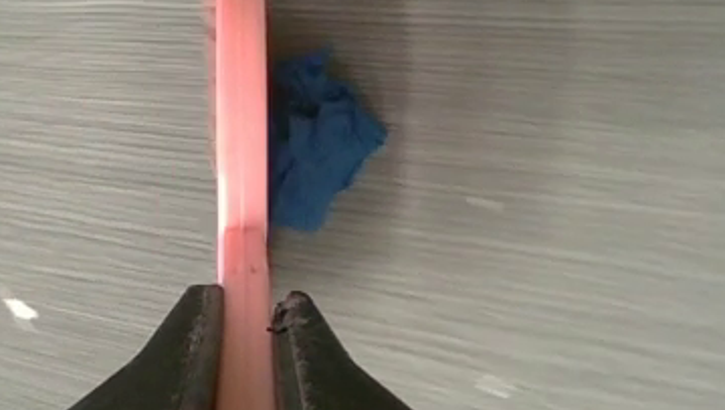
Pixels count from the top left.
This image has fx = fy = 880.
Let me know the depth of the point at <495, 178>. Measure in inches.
Approximately 9.7 inches
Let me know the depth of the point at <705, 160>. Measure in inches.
Approximately 8.9 inches
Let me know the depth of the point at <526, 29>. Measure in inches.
Approximately 9.1 inches
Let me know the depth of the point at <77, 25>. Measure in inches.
Approximately 11.1 inches
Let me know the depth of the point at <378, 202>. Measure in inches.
Approximately 10.3 inches
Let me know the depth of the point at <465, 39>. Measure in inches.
Approximately 9.3 inches
